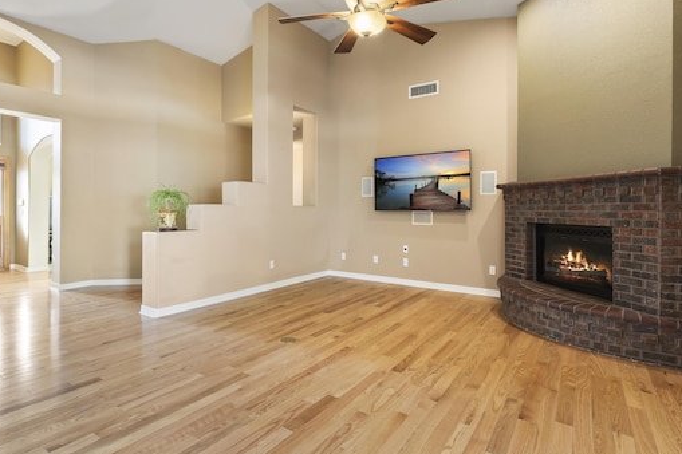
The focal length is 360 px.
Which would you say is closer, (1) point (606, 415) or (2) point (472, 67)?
(1) point (606, 415)

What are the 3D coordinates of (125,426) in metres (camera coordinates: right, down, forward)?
(-1.17, 1.08, 1.91)

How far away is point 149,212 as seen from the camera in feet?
18.5

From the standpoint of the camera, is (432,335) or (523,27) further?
(523,27)

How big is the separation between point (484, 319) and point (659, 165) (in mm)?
2087

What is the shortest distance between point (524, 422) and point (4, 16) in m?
7.05

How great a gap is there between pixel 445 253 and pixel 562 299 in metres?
1.94

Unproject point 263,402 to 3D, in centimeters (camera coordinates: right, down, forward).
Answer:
(-48, 107, 221)

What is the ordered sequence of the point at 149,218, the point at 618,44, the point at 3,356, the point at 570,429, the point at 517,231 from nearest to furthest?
1. the point at 570,429
2. the point at 3,356
3. the point at 618,44
4. the point at 517,231
5. the point at 149,218

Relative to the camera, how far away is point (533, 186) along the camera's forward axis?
4.09 m

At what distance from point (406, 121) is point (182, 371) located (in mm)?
4587

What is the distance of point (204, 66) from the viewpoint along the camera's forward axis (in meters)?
6.24

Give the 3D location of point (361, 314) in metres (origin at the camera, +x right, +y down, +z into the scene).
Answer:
(0.22, 0.99, 4.13)

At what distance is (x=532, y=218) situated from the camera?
164 inches

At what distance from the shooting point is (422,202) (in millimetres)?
5346

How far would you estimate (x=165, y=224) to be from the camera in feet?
14.2

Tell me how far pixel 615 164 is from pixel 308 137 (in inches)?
166

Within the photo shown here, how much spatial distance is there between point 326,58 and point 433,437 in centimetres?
598

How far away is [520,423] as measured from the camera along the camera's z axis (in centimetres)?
208

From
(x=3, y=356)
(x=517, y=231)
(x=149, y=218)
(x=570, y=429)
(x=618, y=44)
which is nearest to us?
(x=570, y=429)

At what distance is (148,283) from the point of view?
393 centimetres

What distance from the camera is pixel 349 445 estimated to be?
6.06 ft

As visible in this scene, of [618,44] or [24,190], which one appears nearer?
[618,44]
